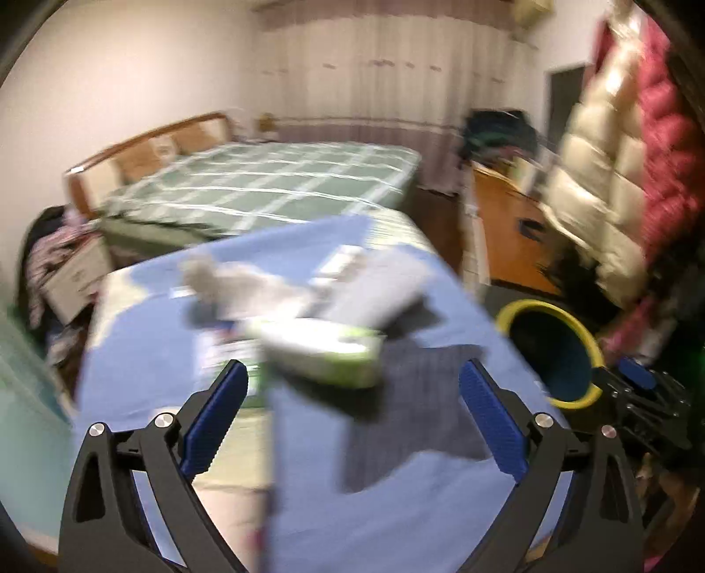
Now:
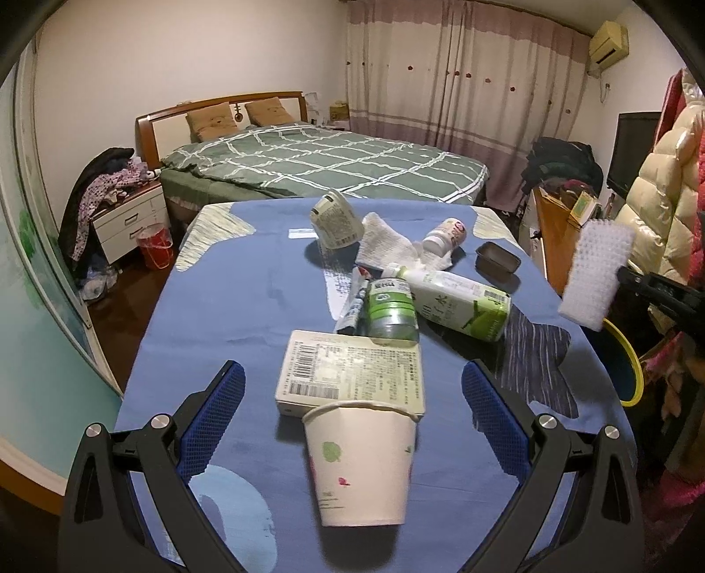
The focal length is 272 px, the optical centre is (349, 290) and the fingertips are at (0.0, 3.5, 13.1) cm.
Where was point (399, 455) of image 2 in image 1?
[233, 527]
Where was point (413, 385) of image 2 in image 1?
[256, 458]
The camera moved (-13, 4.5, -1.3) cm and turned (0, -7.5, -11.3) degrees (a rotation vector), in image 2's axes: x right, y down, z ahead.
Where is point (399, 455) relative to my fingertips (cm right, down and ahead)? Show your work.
In image 1: (233, 527)
Lens distortion: too large to triangulate
Depth by eye: about 14.9 cm
Right of the camera: about 3.2 cm
Down from the camera: about 10.6 cm
Offset = (right, down, depth) - fingertips = (3.2, 10.6, 14.9) - (0.0, 3.5, 13.1) = (3.2, 7.1, 1.8) cm
Between the fingers? no
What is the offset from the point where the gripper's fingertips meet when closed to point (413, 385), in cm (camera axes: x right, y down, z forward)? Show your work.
In image 1: (256, 458)
Lens distortion: too large to triangulate
Depth by eye: about 20.8 cm
Right of the camera: about 5.2 cm
Down from the camera: about 7.8 cm
Offset = (right, down, depth) - fingertips = (5.2, 7.8, 20.8) - (0.0, 3.5, 13.1) = (5.2, 4.3, 7.7) cm
Between the fingers? no
